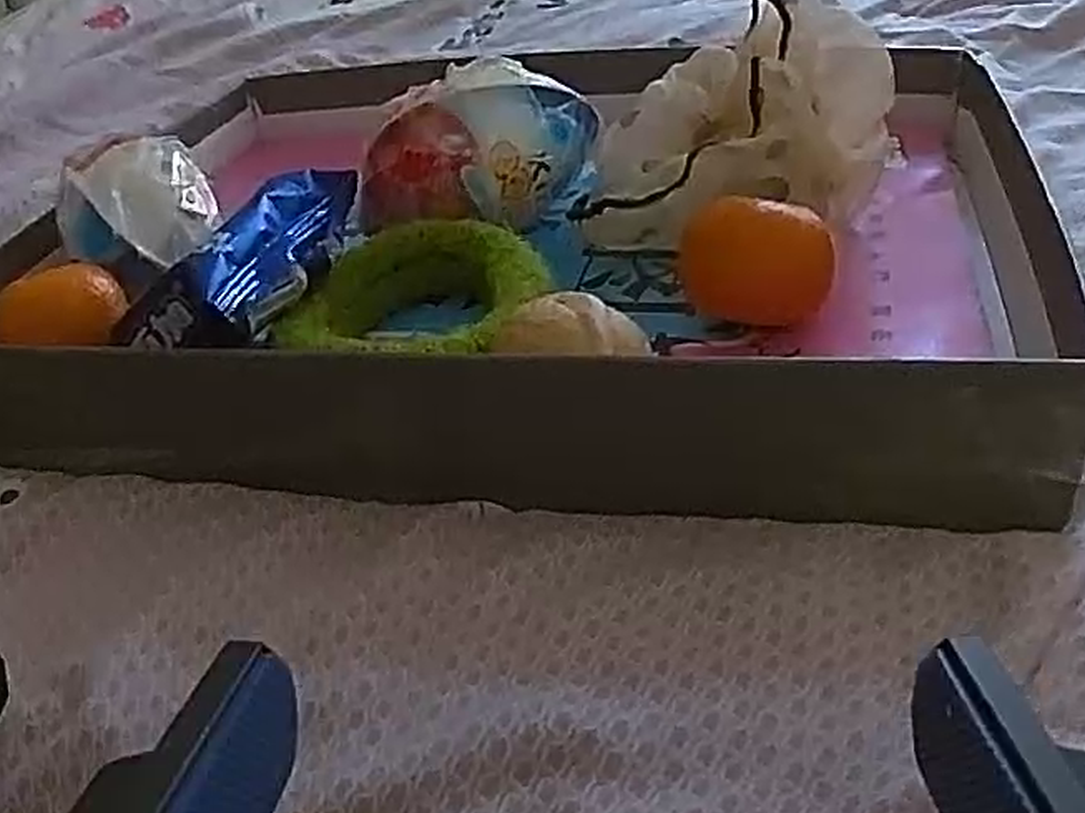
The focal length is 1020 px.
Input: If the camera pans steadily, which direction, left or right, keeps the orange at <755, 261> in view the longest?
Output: Right
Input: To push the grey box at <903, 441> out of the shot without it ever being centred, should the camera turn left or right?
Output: Left
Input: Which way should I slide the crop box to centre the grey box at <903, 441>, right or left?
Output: Right
